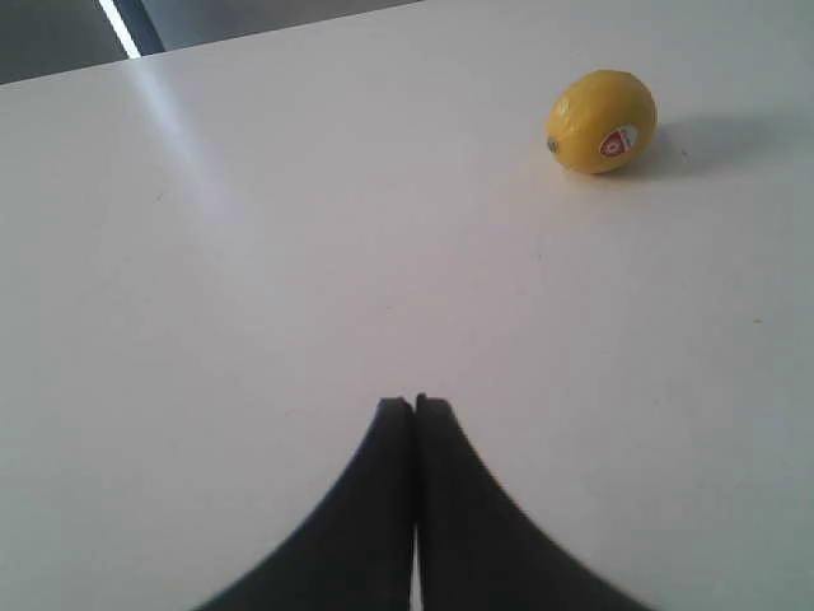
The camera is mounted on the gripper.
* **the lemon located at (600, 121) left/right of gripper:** right
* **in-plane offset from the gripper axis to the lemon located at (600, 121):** right: 105 mm; up: 31 mm
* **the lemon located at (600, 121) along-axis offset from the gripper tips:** 251 mm
